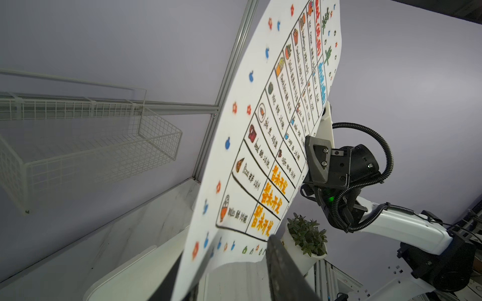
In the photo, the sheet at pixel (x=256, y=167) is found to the right of the gripper.
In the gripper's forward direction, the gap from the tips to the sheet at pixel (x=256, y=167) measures 3.8 centimeters.
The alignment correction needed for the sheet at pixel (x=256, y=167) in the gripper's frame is 1.4 centimeters right and 2.3 centimeters up.
